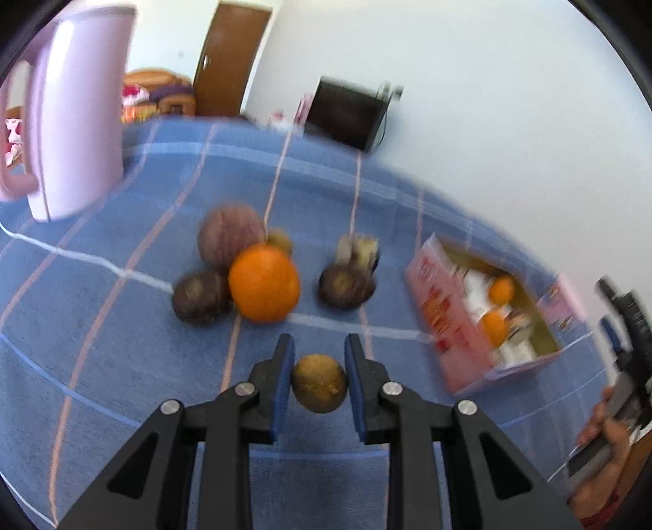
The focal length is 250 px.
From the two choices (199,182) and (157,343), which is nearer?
(157,343)

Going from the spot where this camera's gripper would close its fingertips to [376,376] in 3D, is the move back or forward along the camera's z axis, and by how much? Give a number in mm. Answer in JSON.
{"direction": "back", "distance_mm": 46}

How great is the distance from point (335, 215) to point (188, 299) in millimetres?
183

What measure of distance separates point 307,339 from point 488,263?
0.270m

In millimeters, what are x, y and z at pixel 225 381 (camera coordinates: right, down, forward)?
(-50, 55, 120)

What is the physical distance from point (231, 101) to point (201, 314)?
171.47 inches

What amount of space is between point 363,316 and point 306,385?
0.100m

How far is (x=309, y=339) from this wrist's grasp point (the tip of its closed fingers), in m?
0.030

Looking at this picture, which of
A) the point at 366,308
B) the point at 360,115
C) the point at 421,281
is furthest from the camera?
the point at 360,115

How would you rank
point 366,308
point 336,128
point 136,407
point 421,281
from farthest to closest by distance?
1. point 336,128
2. point 421,281
3. point 366,308
4. point 136,407

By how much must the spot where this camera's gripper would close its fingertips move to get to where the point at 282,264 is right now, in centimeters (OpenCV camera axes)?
(-2.1, -4.3, 1.5)

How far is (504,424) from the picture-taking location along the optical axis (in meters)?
0.152

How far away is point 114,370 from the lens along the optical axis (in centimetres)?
9.5

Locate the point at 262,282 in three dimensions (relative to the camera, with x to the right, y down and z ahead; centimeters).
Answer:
(-3.1, 0.2, 13.2)

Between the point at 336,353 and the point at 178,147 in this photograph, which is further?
the point at 178,147

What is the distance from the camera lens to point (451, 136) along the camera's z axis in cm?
102.6

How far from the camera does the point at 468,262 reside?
273 millimetres

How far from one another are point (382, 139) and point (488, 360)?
1.600 meters

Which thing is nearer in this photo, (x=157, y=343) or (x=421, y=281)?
(x=157, y=343)

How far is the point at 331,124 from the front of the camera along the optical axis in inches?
61.06

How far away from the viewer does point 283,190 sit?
0.829ft

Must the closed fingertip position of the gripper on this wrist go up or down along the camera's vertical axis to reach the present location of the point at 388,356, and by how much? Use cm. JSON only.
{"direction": "down", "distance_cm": 2.1}

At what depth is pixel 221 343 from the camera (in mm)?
135

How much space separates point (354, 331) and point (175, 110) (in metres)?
3.197

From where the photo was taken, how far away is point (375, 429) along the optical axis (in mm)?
62

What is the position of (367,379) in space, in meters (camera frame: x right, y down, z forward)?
(0.017, 0.036, 0.083)

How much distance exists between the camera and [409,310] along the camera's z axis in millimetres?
213
